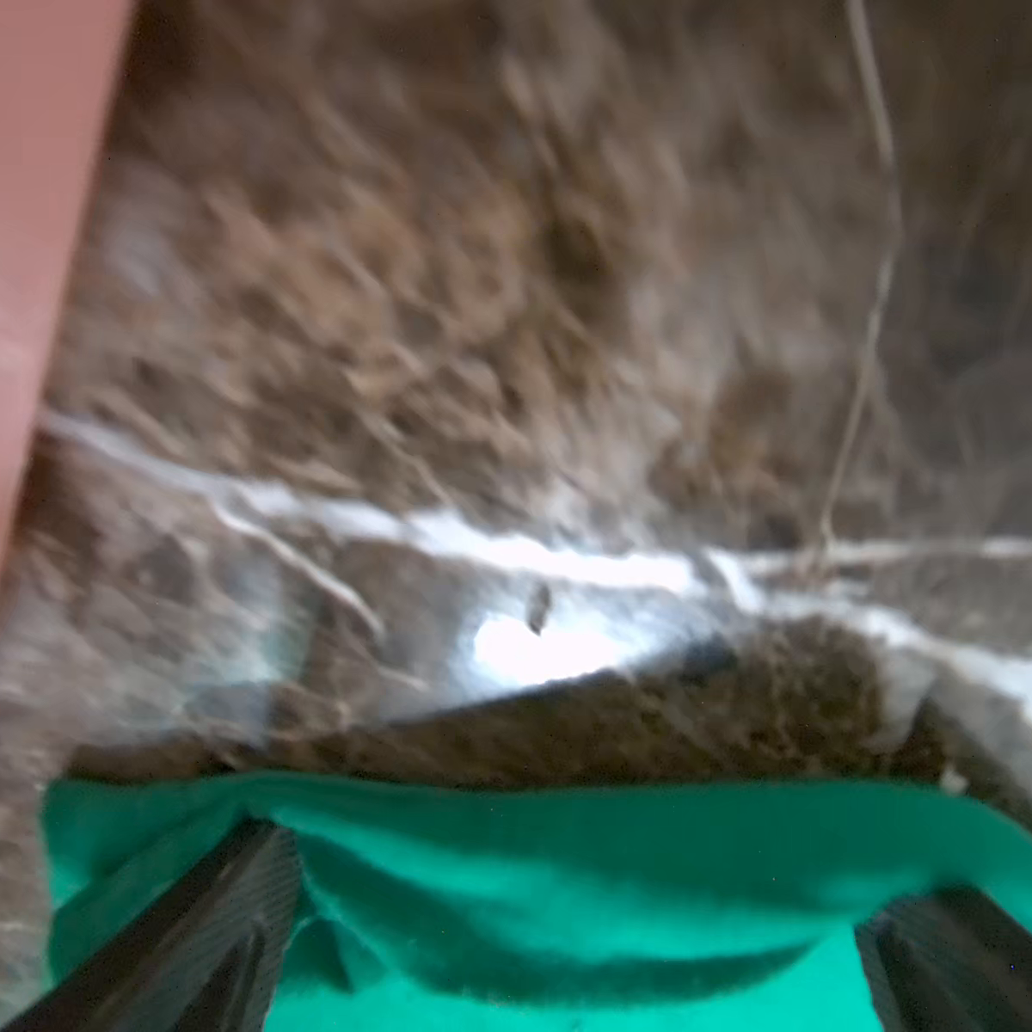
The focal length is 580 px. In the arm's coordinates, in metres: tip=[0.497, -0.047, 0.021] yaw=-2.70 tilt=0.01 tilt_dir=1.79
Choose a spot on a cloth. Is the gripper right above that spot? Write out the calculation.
Cloth: pixel (454, 875)
Spot straight below the gripper: (566, 816)
Offset right in the picture ≈ -0.017 m
Offset up in the picture ≈ 0.001 m
Picture right, in the arm's axes = (cos(yaw), sin(yaw)) = (cos(-2.70), sin(-2.70)) = (-0.904, -0.427)
Picture up, in the arm's axes = (-sin(yaw), cos(yaw)) = (0.427, -0.904)
Move = offset right × picture right + offset up × picture up = -0.017 × (-0.904, -0.427) + 0.001 × (0.427, -0.904) = (0.016, 0.006) m
New position = tip + move = (0.497, -0.047) + (0.016, 0.006) = (0.513, -0.041) m
Length of the move = √(0.016² + 0.006²) = 0.017 m
Lined up (within 0.02 m)? 0.017 < 0.02, so yes
